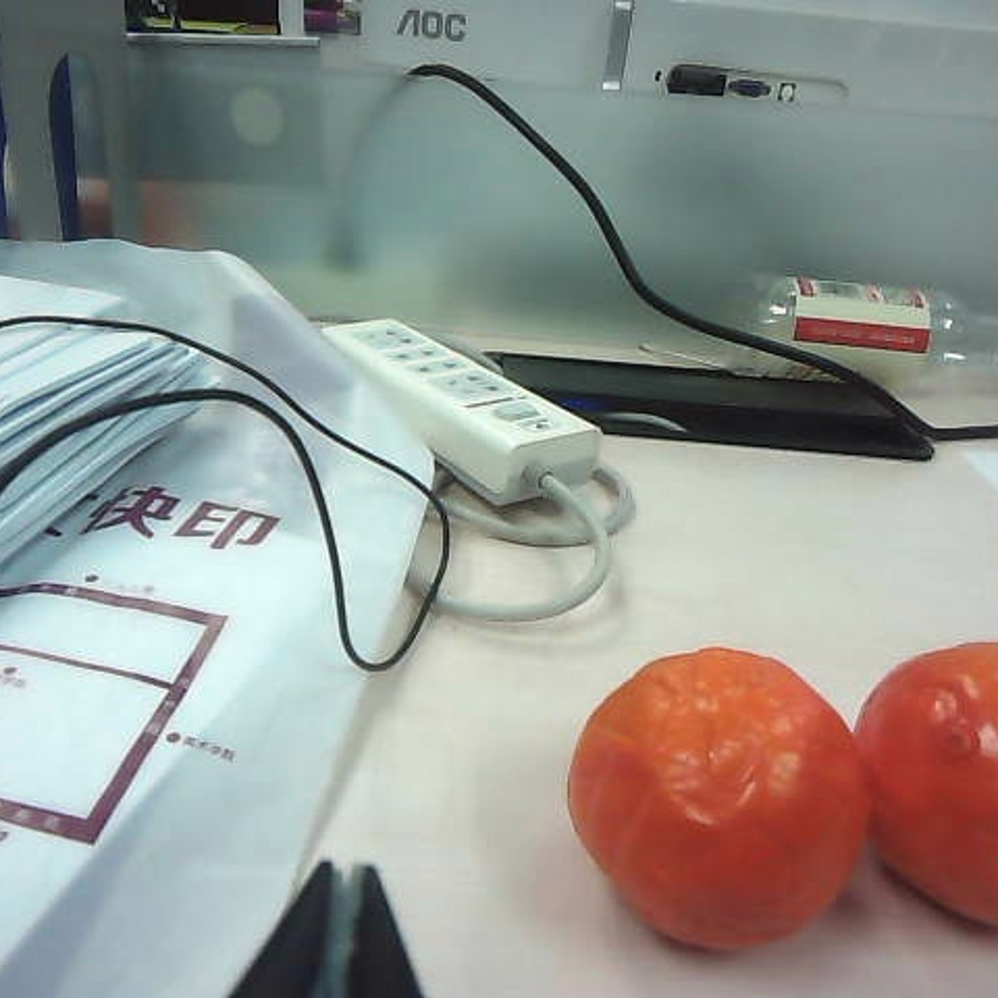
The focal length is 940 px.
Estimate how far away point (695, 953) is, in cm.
26.0
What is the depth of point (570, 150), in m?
0.608
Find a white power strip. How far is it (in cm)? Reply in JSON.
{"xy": [483, 425], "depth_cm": 44.6}
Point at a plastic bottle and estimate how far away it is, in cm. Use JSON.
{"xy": [899, 333], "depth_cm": 58.5}
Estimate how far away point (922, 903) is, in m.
0.279
